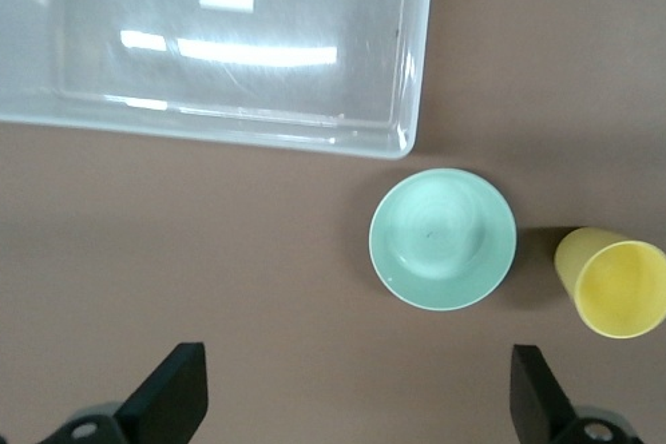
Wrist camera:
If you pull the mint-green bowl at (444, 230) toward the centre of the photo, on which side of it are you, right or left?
left

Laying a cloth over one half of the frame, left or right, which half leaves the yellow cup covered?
right

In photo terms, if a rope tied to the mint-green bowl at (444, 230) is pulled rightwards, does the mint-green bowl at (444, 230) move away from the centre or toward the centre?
away from the centre

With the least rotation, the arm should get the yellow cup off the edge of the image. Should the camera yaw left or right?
left

